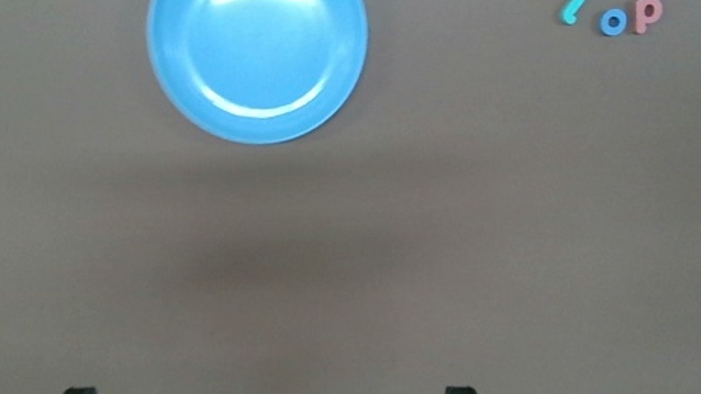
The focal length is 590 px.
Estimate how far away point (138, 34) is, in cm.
55.2
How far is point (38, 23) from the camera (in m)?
0.545
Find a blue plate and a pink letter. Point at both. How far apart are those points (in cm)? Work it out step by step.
Blue plate: at (256, 15), depth ≈ 54.4 cm
Pink letter: at (647, 8), depth ≈ 56.4 cm
Offset in the image plane ≈ 37.7 cm
Depth offset = 56.4 - 54.4 = 2.0 cm
Distance = sqrt(offset in the image plane^2 + depth offset^2) = sqrt(37.7^2 + 2.0^2) = 37.8 cm
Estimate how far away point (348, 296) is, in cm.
62.4
